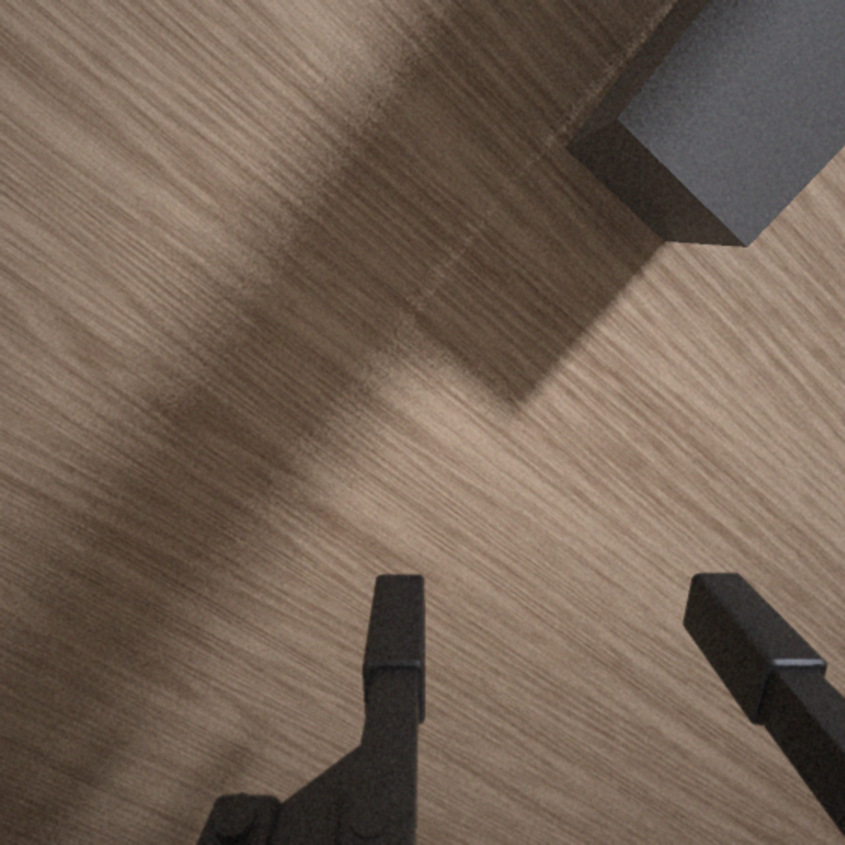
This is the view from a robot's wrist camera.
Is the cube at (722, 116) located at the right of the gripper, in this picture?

yes

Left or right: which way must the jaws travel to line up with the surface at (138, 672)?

left

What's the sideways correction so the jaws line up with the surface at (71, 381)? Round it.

20 cm left

